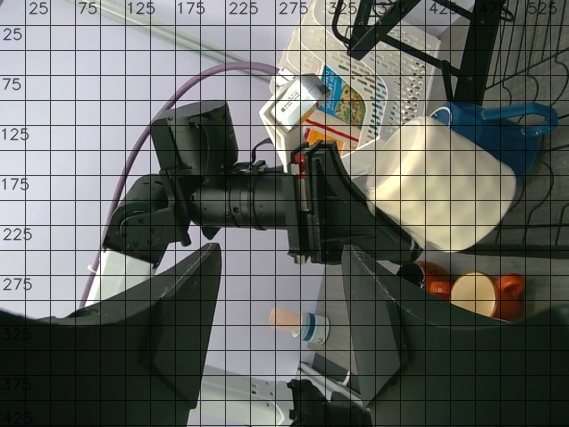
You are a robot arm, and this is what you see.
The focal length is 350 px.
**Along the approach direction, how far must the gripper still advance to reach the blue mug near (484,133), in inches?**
8.8

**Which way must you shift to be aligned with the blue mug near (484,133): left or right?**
right

